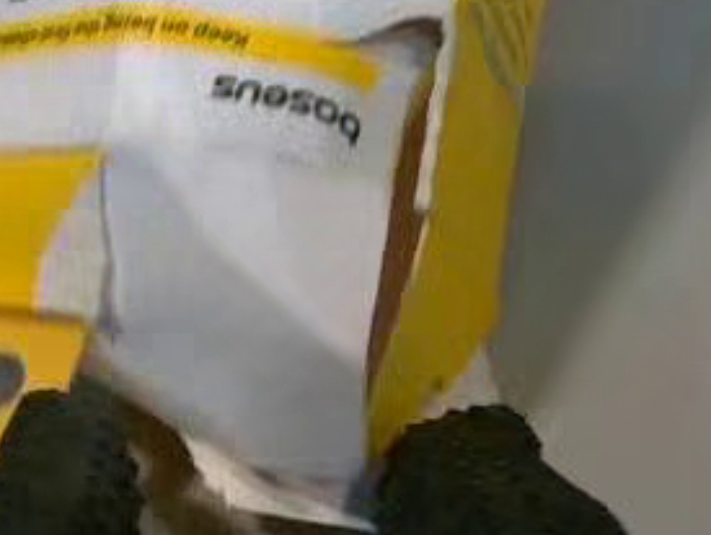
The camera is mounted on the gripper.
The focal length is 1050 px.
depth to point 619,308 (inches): 4.8
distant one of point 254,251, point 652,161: point 652,161
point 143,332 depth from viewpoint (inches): 4.2
